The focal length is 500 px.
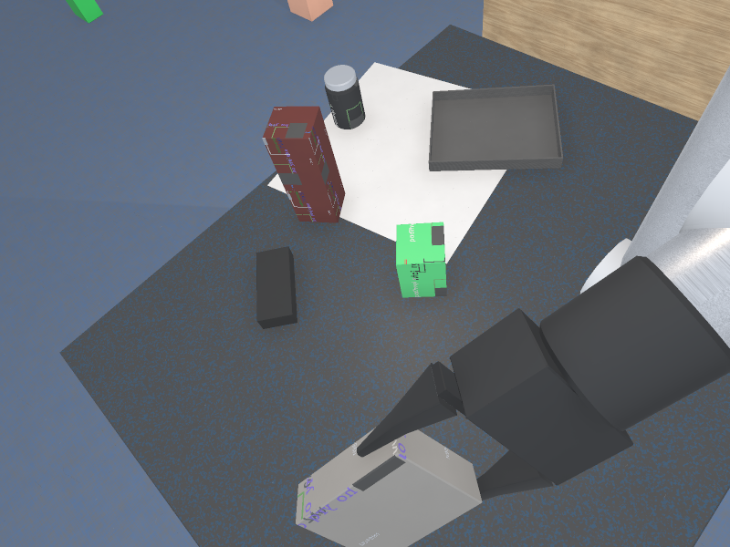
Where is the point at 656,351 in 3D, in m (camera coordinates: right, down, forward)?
(0.131, 0.035, 0.226)

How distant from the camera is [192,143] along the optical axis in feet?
7.873

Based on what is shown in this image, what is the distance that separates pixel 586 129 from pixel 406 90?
353 mm

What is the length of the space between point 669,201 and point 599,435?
0.249 m

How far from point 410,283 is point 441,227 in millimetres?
94

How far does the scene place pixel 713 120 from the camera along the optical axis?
1.169ft

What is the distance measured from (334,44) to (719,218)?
2688 millimetres

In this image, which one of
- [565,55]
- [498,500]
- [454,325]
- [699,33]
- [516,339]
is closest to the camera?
[516,339]

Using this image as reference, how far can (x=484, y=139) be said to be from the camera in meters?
0.915

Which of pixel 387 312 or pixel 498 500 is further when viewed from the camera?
pixel 387 312

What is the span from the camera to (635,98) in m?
0.912

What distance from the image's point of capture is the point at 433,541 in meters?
0.602

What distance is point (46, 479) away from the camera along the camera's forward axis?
5.443 feet

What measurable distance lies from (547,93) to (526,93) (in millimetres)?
40

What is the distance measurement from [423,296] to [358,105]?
15.95 inches

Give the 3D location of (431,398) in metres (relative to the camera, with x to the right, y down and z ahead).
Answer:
(0.035, 0.066, 0.264)

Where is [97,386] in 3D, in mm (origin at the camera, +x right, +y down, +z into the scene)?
(-417, 175, 785)

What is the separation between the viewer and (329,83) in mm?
902

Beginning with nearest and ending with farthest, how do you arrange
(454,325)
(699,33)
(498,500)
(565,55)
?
(498,500)
(454,325)
(699,33)
(565,55)

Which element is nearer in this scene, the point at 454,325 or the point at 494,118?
the point at 454,325

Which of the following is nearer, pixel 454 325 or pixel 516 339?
pixel 516 339

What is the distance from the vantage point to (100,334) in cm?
83.4

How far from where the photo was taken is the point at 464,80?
1.008 meters
